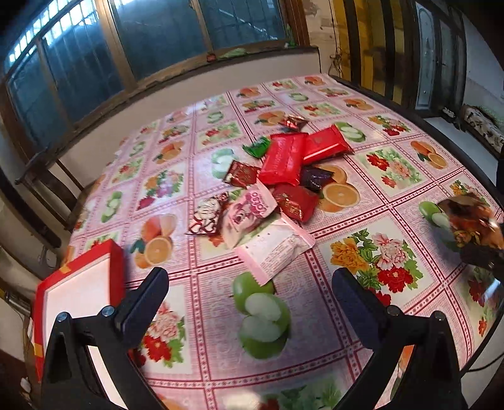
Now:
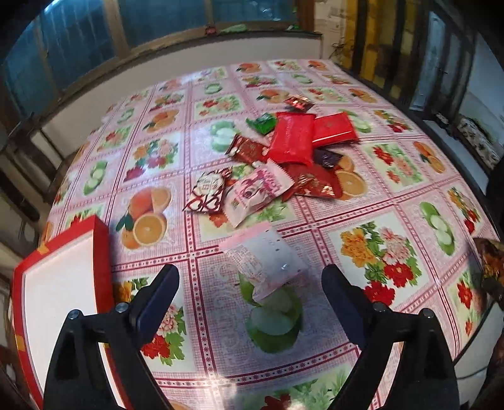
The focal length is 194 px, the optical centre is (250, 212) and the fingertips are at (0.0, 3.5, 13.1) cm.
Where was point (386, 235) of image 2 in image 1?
[380, 241]
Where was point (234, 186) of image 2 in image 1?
[228, 210]
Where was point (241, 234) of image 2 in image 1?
[235, 252]
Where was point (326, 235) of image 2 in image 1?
[316, 247]
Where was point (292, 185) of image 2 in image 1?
[277, 205]
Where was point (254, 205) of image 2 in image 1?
[245, 228]
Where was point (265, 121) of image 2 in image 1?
[259, 145]
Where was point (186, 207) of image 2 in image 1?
[189, 230]
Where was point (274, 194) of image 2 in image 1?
[262, 216]
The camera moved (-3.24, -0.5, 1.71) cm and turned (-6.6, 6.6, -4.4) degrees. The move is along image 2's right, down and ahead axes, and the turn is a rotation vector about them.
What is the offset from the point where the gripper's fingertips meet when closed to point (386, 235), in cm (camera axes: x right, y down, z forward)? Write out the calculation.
In image 1: (380, 241)
Lens distortion: too large to triangulate
Estimated depth ≈ 17.3 cm
Right of the camera ≈ 14.8 cm
Down from the camera ≈ 2.5 cm
From the fingertips = (right, down, depth) - fingertips = (14.8, 2.5, 17.3) - (0.0, 3.5, 13.1) = (14.8, -1.0, 4.2) cm
Between the fingers? no
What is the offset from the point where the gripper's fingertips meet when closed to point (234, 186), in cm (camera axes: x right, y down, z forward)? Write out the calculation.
In image 1: (228, 210)
Lens distortion: small
Without the rotation = (228, 210) rotated by (6.6, -6.6, 4.4) degrees = (206, 185)
Parallax in x = 206 - 234 = -28 px
Pixels from centre = 206 - 250 = -44 px
Depth = (focal length · move right - pixels from centre · move ahead) / parallax = (194 · (-3.24) - (-44) · 1.71) / (-28) = (-628.56 - (-75.24)) / (-28) = -553.32 / (-28) = 19.8 cm
Right of the camera = (x - centre x) · depth / focal length = (234 - 250) · 19.8 / 194 = -1.6 cm
Down from the camera = (y - centre y) · depth / focal length = (186 - 212) · 19.8 / 194 = -2.7 cm
From the fingertips = (right, down, depth) - fingertips = (-1.6, -2.7, 19.8) - (0.0, 3.5, 13.1) = (-1.6, -6.2, 6.7) cm
Between the fingers? no
